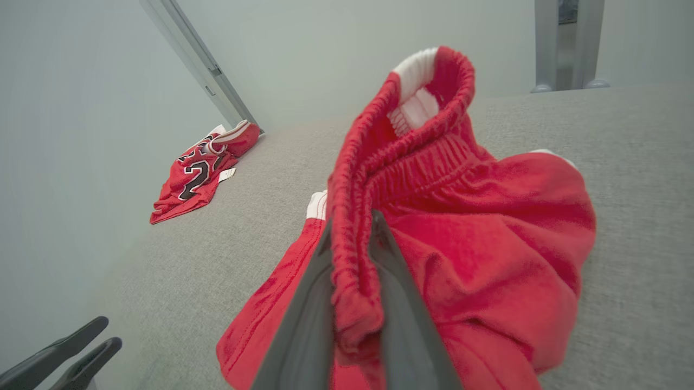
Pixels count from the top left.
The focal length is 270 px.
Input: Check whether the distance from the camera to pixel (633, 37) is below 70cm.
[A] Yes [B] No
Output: A
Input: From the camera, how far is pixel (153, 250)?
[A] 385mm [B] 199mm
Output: A
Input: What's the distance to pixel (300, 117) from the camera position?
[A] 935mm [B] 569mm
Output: A
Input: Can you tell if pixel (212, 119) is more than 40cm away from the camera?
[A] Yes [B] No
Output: A
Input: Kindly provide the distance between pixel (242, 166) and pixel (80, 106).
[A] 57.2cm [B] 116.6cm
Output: A
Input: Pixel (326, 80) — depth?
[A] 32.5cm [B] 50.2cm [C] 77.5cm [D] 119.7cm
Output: C
